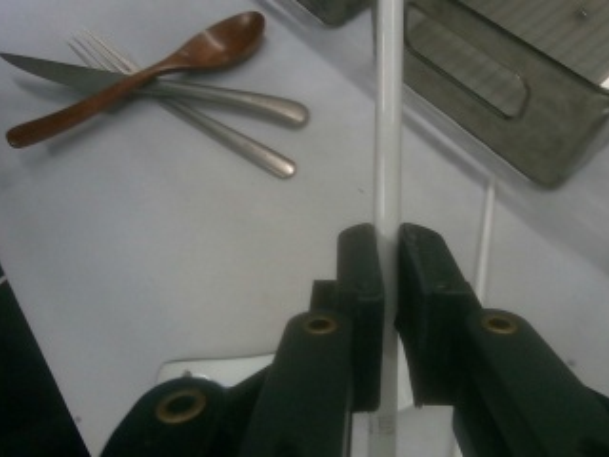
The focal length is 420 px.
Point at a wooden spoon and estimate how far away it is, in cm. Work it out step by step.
Location: (219, 48)
Edge pixels: (8, 136), (263, 27)
Apparent size = sqrt((263 - 8)^2 + (136 - 27)^2) = 277 px
Real size: about 17.8 cm
Depth = focal length * real size / apparent size = 420 * 17.8 / 277 = 27.0 cm
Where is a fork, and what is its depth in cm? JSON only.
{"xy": [99, 54], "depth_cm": 30.9}
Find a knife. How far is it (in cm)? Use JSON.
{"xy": [88, 80], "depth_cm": 28.5}
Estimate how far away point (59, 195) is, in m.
0.26
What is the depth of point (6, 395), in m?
0.25
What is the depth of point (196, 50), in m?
0.28
